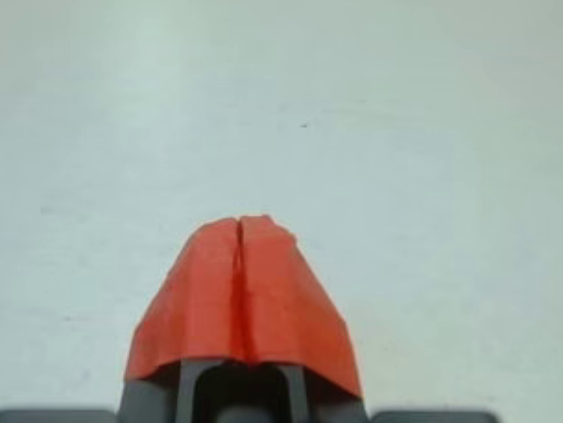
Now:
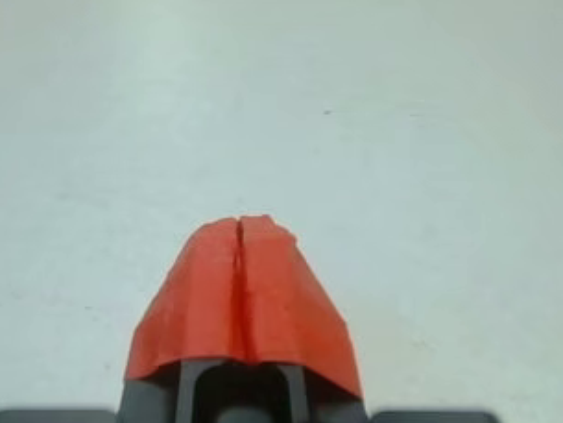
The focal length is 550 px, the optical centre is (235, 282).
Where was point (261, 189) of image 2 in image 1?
[241, 200]
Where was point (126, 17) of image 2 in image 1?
[110, 33]
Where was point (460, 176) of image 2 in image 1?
[436, 185]
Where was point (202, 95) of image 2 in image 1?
[184, 109]
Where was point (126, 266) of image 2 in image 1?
[107, 277]
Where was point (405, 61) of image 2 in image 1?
[383, 74]
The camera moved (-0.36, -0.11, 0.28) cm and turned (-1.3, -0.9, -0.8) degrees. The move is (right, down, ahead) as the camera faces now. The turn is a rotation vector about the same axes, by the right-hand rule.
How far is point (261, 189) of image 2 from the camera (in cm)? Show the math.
In image 1: (241, 200)
Lens distortion: small
With the camera's turn undone = (241, 200) rotated by (1.3, 0.9, 0.8) degrees = (251, 187)
Parallax in x = 251 - 261 = -10 px
Pixels from centre = 251 - 235 = 16 px
Depth = (focal length * move right - pixels from centre * move ahead) / parallax = (550 * (-0.36) - 16 * 0.28) / (-10) = (-198 - 4.48) / (-10) = -202.48 / (-10) = 20.2 cm
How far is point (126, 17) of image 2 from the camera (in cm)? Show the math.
In image 1: (110, 33)
Lens distortion: small
With the camera's turn undone = (110, 33) rotated by (1.3, 0.9, 0.8) degrees = (121, 17)
Parallax in x = 121 - 126 = -5 px, too small to triangulate
Depth by eye ~ 37.2 cm
